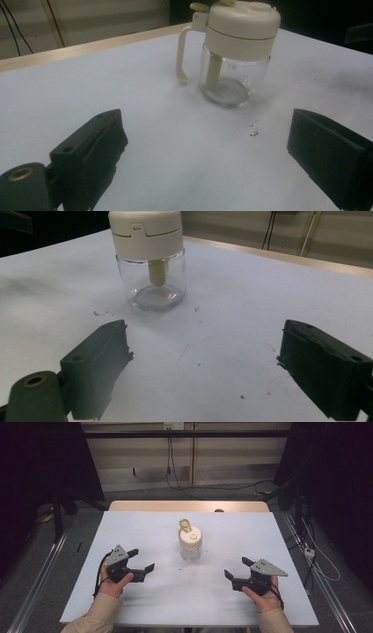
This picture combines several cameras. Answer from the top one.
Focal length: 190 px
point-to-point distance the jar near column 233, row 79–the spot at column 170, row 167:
12.4 cm
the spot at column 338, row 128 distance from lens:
6.7 cm
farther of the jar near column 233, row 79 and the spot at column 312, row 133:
the jar near column 233, row 79
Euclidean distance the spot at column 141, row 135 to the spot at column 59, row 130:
8.9 cm
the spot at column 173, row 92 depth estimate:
27.6 cm
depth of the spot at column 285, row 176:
18.4 cm
